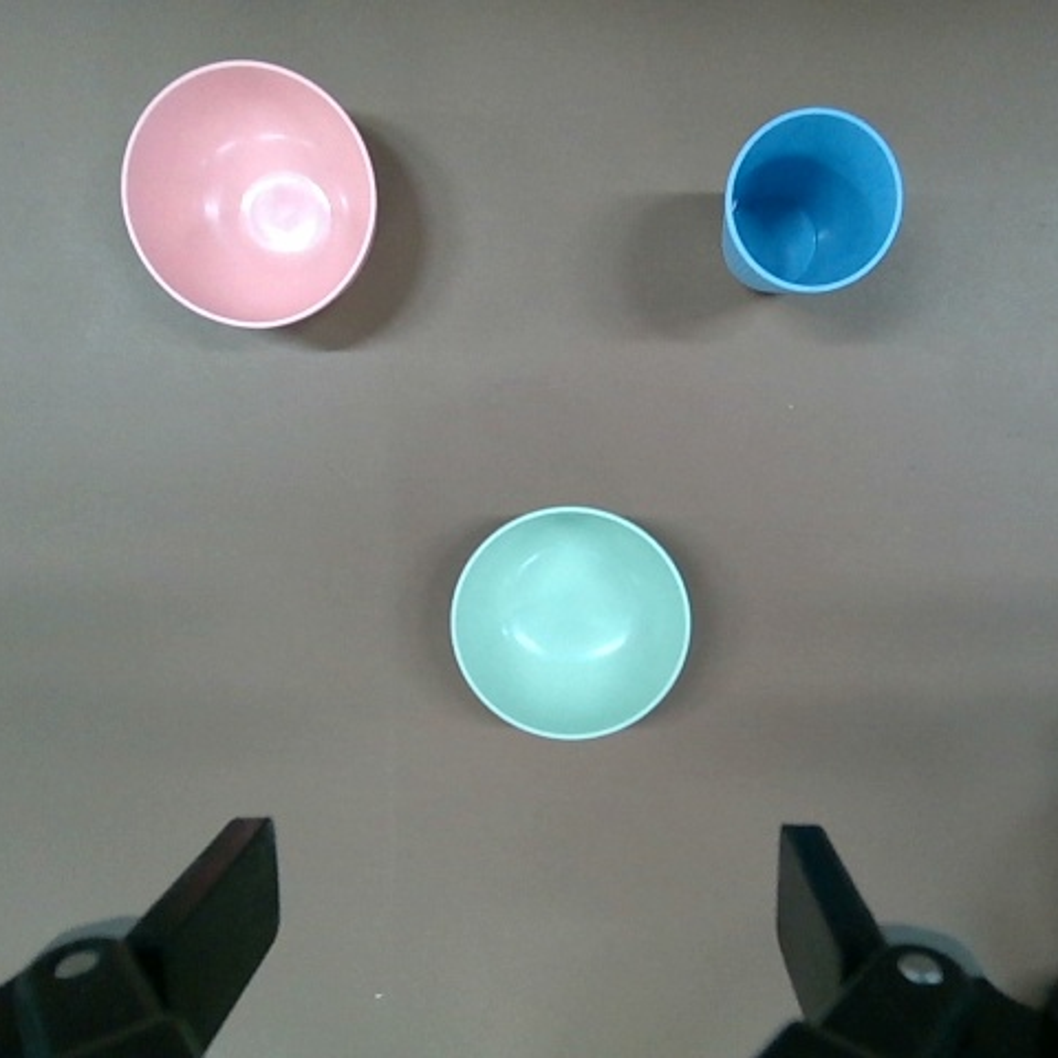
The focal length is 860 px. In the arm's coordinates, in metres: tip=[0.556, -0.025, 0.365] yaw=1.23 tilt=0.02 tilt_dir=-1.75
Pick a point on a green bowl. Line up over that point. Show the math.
Green bowl: pixel (569, 616)
Spot straight below the gripper: (578, 559)
Gap right in the image ≈ -0.005 m
Gap up in the image ≈ -0.036 m
Image right, in the arm's axes = (cos(yaw), sin(yaw)) = (cos(1.23), sin(1.23)) = (0.334, 0.942)
Image up, in the arm's axes = (-sin(yaw), cos(yaw)) = (-0.942, 0.334)
Move = gap right × image right + gap up × image up = -0.005 × (0.334, 0.942) + (-0.036) × (-0.942, 0.334) = (0.032, -0.017) m
New position = tip + move = (0.556, -0.025) + (0.032, -0.017) = (0.588, -0.042) m
Length of the move = √(0.032² + (-0.017)²) = 0.036 m
Lined up to begin with (within 0.02 m)? 0.036 ≥ 0.02, so no
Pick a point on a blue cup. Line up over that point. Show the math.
Blue cup: pixel (814, 199)
Spot straight below the gripper: (578, 559)
Gap right in the image ≈ 0.136 m
Gap up in the image ≈ 0.207 m
Image right, in the arm's axes = (cos(yaw), sin(yaw)) = (cos(1.23), sin(1.23)) = (0.334, 0.942)
Image up, in the arm's axes = (-sin(yaw), cos(yaw)) = (-0.942, 0.334)
Move = gap right × image right + gap up × image up = 0.136 × (0.334, 0.942) + 0.207 × (-0.942, 0.334) = (-0.150, 0.197) m
New position = tip + move = (0.556, -0.025) + (-0.150, 0.197) = (0.406, 0.172) m
Length of the move = √((-0.150)² + 0.197²) = 0.248 m
Lined up to begin with (within 0.02 m)? 0.248 ≥ 0.02, so no
